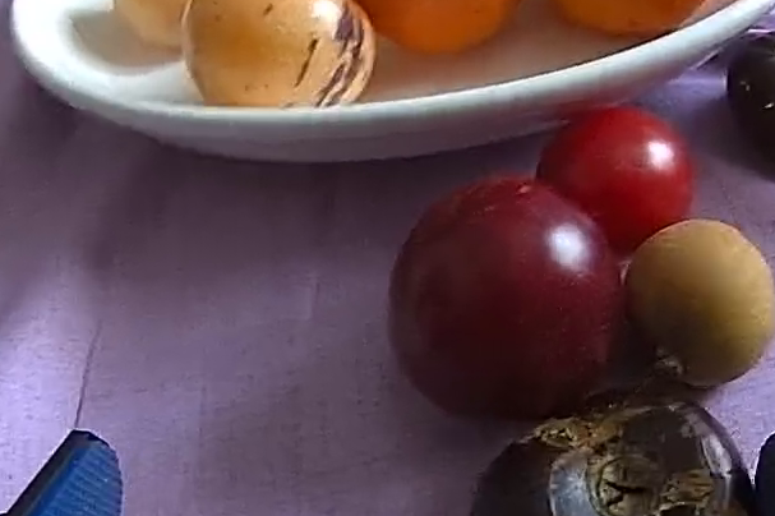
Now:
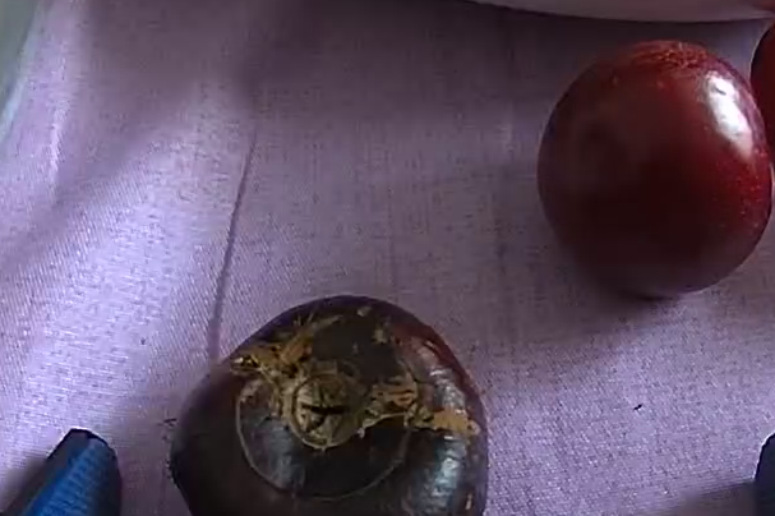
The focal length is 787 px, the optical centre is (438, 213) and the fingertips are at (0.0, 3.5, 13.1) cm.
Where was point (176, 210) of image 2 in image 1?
[42, 371]
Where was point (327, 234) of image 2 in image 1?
[153, 388]
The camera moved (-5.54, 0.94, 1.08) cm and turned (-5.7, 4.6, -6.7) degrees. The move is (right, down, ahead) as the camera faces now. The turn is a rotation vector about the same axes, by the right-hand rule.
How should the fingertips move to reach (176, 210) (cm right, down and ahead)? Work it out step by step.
In image 1: (42, 371)
Lens distortion: too large to triangulate
Depth ≈ 14.2 cm
Right of the camera ≈ -4.9 cm
Down from the camera ≈ -0.1 cm
From the fingertips = (right, down, depth) - fingertips = (-4.9, -0.1, 14.2) - (0.0, 3.5, 13.1) = (-4.9, -3.6, 1.1) cm
Between the fingers? no
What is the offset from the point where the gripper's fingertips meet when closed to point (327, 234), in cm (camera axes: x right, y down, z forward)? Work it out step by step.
In image 1: (153, 388)
Lens distortion: too large to triangulate
Depth ≈ 14.1 cm
Right of the camera = (x - centre x) · depth / focal length = (327 - 438) · 14.1 / 787 = -2.0 cm
Down from the camera = (y - centre y) · depth / focal length = (234 - 213) · 14.1 / 787 = 0.4 cm
From the fingertips = (right, down, depth) - fingertips = (-2.0, 0.4, 14.1) - (0.0, 3.5, 13.1) = (-2.0, -3.1, 1.0) cm
Between the fingers? no
